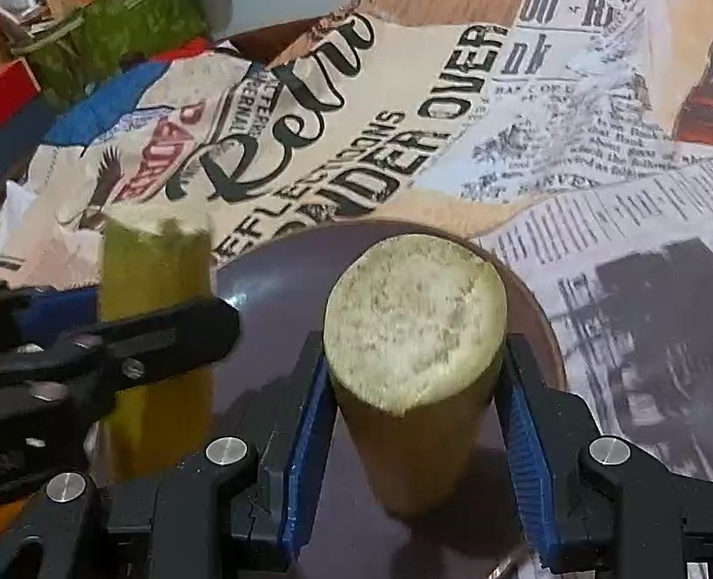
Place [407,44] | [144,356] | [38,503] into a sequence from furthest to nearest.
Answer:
[407,44] > [144,356] > [38,503]

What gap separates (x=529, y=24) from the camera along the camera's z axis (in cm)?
41.5

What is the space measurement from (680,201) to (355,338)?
208mm

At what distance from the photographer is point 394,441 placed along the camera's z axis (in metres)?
0.106

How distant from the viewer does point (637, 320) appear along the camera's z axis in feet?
0.632

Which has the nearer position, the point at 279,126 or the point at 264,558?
the point at 264,558

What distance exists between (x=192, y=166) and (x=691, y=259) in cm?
33.4

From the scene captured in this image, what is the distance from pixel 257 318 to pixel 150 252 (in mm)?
107

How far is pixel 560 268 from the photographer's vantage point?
221 millimetres

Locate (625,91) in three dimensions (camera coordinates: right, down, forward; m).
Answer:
(0.173, -0.125, 0.300)

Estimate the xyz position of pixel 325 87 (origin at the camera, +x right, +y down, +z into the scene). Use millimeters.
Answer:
(-30, -177, 453)

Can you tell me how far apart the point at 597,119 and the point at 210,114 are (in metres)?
0.313

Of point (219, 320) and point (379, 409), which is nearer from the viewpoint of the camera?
point (379, 409)

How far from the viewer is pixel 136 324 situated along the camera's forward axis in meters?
0.133

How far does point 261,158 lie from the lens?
39.1 cm

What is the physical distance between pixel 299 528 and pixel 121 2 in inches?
65.25

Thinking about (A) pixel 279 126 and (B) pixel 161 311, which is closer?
(B) pixel 161 311

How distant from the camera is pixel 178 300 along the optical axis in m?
0.154

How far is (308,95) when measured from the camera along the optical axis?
0.449m

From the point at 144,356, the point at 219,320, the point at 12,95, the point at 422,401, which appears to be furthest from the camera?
the point at 12,95

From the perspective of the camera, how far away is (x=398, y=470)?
12.3cm

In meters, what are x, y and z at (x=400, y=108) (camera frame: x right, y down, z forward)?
(0.033, -0.142, 0.407)

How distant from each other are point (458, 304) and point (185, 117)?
40.4cm
